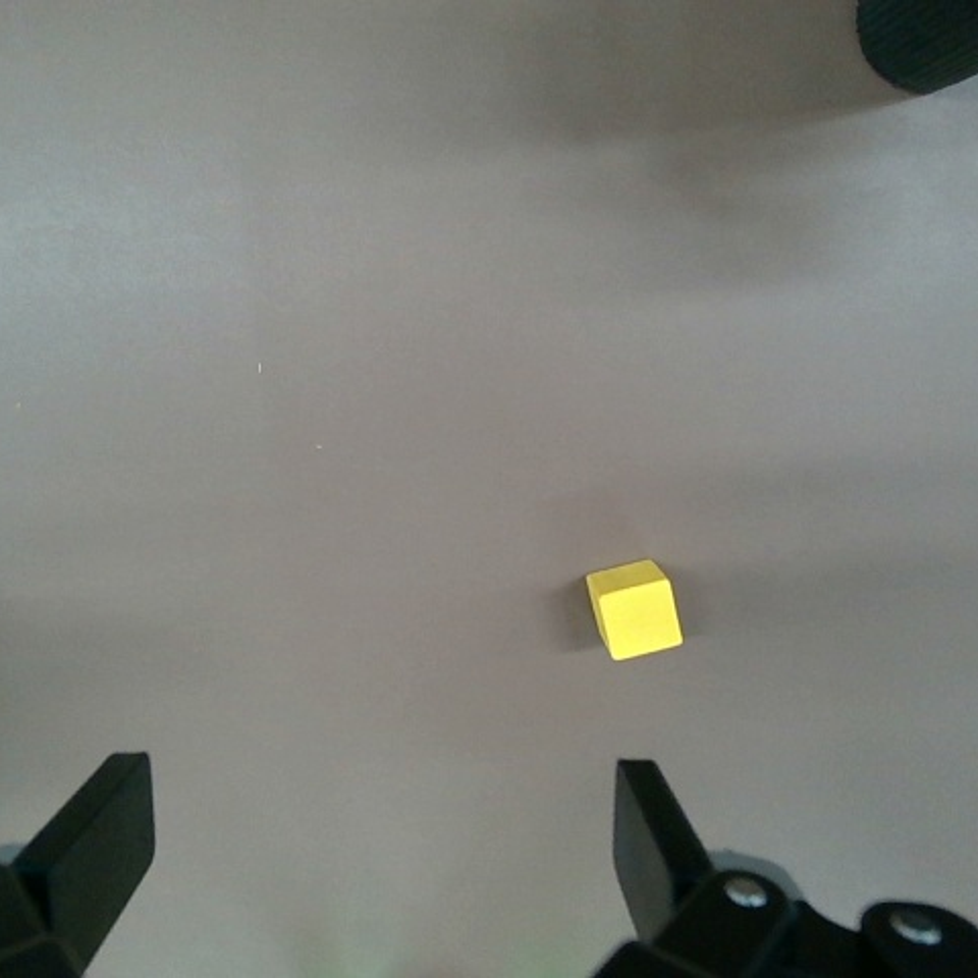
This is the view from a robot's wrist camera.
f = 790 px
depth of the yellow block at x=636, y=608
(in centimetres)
53cm

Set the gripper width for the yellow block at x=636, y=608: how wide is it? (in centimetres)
6cm

